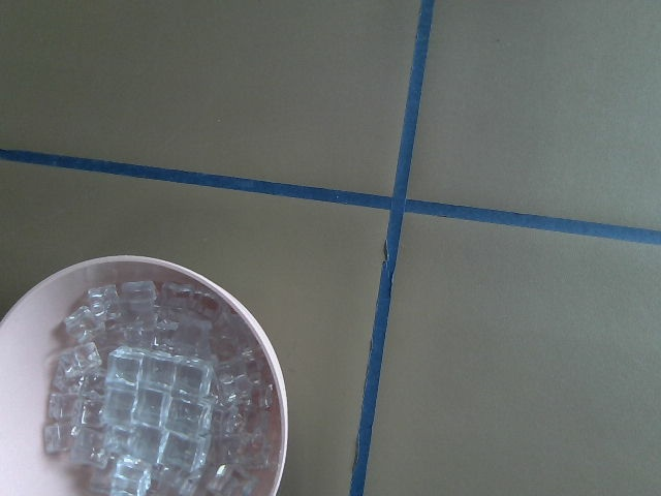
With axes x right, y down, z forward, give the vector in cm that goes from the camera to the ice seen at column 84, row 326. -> (-17.6, 5.7, 33.9)
